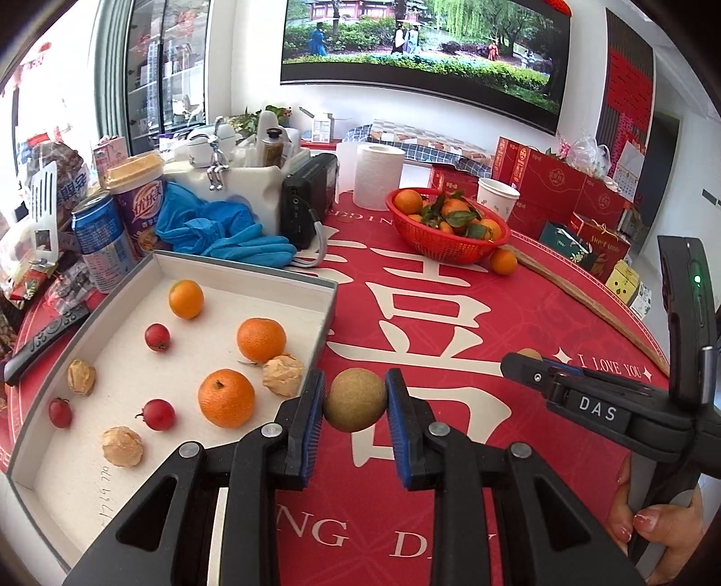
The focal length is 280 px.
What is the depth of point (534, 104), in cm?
112.3
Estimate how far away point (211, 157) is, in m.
0.25
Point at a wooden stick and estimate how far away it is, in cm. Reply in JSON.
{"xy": [590, 302], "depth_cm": 29.3}
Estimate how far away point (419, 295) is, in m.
0.28
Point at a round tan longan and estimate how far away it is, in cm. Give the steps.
Position in the image: (355, 400)
Edge pixels: (329, 391), (384, 412)
Size in pixels = √((384 - 329)² + (412 - 391)²) = 59 px
True size ≈ 2.3 cm
Depth = focal length · true size / size in pixels = 280 · 2.3 / 59 = 10.9 cm
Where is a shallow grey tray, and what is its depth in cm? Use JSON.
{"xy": [250, 272], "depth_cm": 23.4}
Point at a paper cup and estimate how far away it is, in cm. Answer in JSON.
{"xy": [496, 199], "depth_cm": 35.9}
